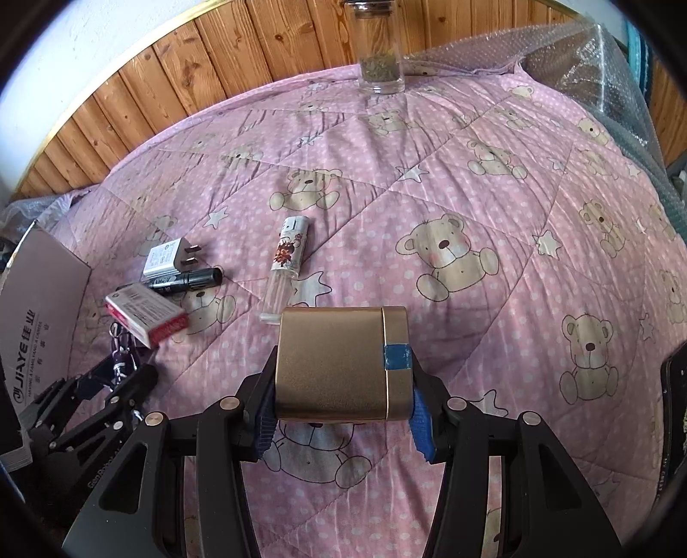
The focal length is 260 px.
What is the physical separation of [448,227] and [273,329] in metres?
0.13

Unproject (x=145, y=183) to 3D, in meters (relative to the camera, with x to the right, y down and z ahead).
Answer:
(-0.309, -0.161, 0.313)

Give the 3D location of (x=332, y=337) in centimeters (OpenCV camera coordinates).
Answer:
(-0.3, 2.0, 10.2)

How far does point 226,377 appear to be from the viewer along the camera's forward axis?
0.477ft

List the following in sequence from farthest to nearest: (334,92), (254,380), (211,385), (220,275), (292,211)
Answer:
(334,92) → (292,211) → (220,275) → (211,385) → (254,380)

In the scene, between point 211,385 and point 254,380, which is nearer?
point 254,380

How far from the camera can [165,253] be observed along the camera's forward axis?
185 millimetres

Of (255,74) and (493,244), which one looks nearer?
(493,244)

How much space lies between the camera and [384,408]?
0.09 metres

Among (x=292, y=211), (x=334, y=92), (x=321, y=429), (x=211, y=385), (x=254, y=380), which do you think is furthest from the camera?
(x=334, y=92)

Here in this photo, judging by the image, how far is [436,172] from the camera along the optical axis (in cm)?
19.7

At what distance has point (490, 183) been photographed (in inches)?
7.17

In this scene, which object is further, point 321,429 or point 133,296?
point 133,296

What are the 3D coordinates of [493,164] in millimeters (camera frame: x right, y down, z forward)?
(140, -110, 193)

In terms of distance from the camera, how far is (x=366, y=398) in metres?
0.09

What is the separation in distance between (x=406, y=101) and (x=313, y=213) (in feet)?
0.73

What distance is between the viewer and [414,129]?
234mm

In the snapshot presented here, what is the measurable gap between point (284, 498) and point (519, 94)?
0.56m

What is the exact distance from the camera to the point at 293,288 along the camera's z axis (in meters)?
0.16

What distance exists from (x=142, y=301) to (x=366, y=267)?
0.17m

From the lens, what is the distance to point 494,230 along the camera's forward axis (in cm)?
16.1

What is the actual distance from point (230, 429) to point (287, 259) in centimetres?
11.9

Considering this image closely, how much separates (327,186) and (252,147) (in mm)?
139
